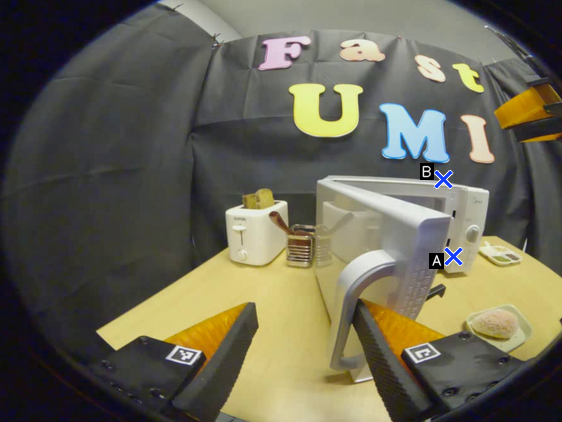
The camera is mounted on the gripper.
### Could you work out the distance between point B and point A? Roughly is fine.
roughly 572 mm

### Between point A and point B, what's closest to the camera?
point A

